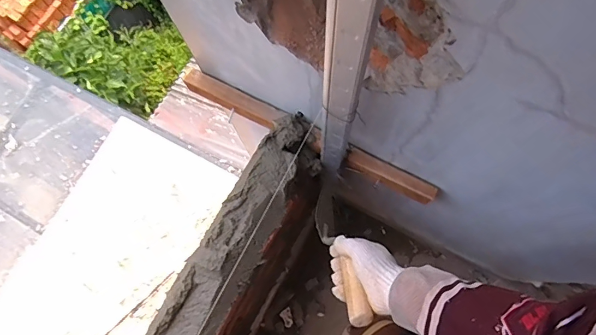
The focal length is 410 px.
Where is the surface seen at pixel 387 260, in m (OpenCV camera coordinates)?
(0.125, 0.129, 0.569)

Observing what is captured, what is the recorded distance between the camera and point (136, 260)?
2310mm

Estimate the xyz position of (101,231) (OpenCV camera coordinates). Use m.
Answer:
(-1.130, 0.367, 2.390)

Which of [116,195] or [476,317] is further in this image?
[116,195]

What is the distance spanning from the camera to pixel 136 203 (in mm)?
2358

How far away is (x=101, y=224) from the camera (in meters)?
2.41

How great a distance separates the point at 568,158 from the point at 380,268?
263 mm

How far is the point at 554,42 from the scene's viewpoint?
295 millimetres

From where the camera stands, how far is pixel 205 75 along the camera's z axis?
2.603 ft

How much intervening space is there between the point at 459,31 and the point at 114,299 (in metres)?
2.40

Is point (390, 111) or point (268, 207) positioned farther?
point (268, 207)

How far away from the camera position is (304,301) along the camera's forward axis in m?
1.29

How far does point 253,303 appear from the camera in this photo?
95.5cm

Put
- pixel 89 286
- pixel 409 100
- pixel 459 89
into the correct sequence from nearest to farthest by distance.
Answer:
pixel 459 89
pixel 409 100
pixel 89 286

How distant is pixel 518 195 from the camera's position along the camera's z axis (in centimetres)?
58.8

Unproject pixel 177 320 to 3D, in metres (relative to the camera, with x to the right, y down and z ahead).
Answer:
(-0.191, 0.242, 0.657)

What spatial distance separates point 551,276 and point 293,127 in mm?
682

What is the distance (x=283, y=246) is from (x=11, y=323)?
7.314 feet

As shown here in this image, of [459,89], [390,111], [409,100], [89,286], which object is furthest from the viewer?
[89,286]

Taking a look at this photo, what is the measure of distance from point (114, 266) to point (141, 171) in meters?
0.55

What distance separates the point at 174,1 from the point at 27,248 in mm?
2440

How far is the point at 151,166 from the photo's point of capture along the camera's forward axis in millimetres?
2403

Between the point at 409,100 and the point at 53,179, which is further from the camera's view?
the point at 53,179
